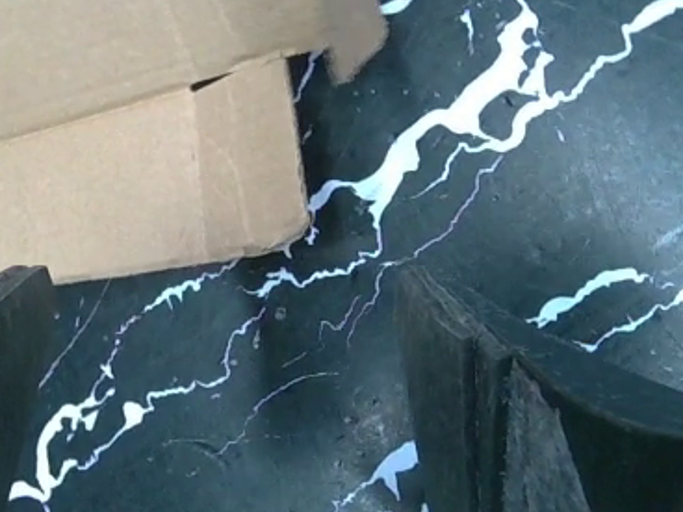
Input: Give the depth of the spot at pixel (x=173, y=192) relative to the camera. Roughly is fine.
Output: Approx. 0.19 m.
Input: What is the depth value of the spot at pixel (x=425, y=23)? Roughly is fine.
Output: Approx. 0.19 m.
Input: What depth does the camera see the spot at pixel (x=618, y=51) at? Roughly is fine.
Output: Approx. 0.18 m.
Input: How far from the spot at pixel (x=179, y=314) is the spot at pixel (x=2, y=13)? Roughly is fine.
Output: Approx. 0.10 m.
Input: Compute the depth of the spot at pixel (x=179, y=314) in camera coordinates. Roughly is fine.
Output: Approx. 0.21 m.
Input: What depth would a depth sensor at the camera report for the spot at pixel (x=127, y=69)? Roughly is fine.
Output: Approx. 0.19 m.
